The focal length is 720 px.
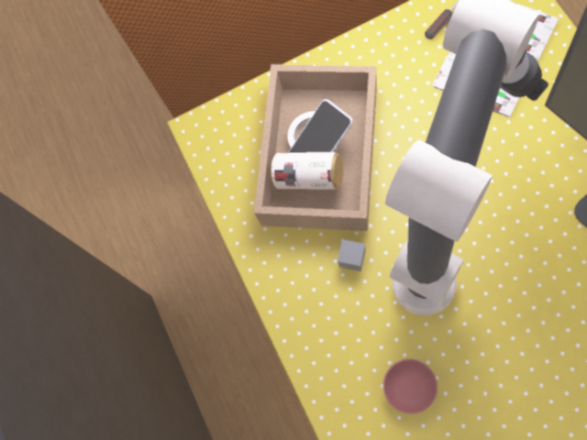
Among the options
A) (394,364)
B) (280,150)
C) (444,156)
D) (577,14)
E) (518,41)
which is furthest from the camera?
(577,14)

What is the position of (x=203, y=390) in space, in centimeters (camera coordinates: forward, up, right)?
(219.3, -51.8, -27.5)

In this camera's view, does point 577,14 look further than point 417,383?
Yes

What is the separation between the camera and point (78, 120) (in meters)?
2.553

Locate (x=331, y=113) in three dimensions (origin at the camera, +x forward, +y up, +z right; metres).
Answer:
(1.318, 0.195, 0.070)

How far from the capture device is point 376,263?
4.276ft

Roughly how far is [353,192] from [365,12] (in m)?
0.740

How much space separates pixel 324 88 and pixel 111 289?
824 mm

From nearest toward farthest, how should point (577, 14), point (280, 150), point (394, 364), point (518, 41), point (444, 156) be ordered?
point (444, 156) < point (518, 41) < point (394, 364) < point (280, 150) < point (577, 14)

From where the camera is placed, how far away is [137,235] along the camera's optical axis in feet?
7.820

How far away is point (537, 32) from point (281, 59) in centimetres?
72.1

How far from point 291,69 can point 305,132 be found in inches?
5.06

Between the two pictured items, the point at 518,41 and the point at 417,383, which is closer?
the point at 518,41

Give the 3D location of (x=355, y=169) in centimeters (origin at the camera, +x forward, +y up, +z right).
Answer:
(136.4, 9.6, 11.7)

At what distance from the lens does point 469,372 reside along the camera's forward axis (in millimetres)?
1222

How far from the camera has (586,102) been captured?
3.764 feet

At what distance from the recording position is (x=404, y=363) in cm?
122.5

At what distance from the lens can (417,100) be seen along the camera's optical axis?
1.395 m

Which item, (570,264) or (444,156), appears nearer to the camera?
(444,156)

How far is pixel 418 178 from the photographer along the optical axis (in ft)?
2.575

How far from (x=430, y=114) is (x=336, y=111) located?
0.648ft

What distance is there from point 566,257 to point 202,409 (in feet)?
4.223

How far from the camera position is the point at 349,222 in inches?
50.58
